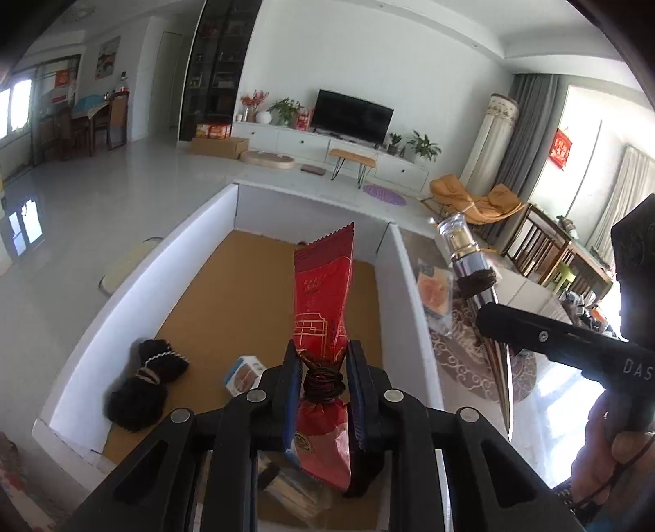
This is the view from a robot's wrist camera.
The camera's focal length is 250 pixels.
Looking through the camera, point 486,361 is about 0.375 m away.
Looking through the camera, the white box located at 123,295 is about 0.188 m away.
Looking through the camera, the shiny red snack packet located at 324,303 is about 0.107 m away.
